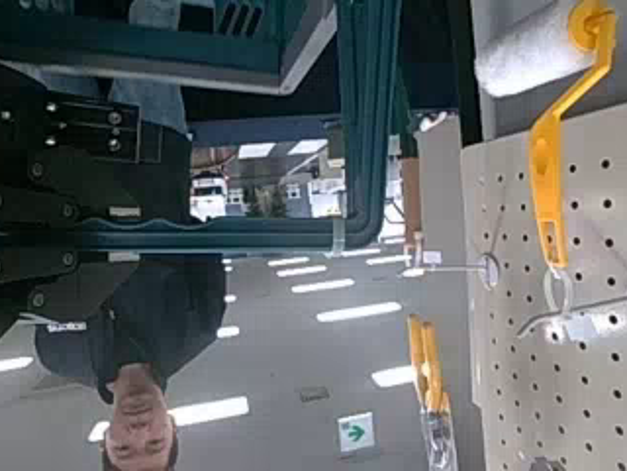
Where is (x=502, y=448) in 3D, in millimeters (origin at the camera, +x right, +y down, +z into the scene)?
(211, 238, 469)

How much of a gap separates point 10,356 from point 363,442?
317.2 cm

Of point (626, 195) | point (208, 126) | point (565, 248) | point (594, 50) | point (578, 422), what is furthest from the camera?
point (208, 126)

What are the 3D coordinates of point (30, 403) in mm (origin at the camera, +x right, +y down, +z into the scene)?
(-2434, 1444, 3600)

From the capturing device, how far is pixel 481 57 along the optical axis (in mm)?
293

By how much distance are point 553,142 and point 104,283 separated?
250 millimetres

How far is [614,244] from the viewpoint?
30.8cm

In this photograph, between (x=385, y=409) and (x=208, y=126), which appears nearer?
(x=208, y=126)

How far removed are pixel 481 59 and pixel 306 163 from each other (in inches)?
279.29

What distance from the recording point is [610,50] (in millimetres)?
217

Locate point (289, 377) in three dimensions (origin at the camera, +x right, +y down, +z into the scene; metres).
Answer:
(-0.224, 1.301, 3.868)

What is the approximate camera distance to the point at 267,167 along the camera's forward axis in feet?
23.631

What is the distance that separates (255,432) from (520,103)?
349.9cm

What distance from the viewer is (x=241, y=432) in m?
3.414

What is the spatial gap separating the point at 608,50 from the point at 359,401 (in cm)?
370.6

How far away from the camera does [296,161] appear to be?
23.859ft

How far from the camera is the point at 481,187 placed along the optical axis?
45.4 cm

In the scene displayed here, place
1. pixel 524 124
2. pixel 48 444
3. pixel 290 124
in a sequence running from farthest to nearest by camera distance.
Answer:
pixel 48 444 → pixel 290 124 → pixel 524 124

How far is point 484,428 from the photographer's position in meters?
0.501

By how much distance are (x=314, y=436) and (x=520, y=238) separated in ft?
10.945

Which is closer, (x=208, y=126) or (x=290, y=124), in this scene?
(x=208, y=126)

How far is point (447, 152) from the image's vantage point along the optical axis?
587 mm

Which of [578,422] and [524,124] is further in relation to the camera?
[524,124]
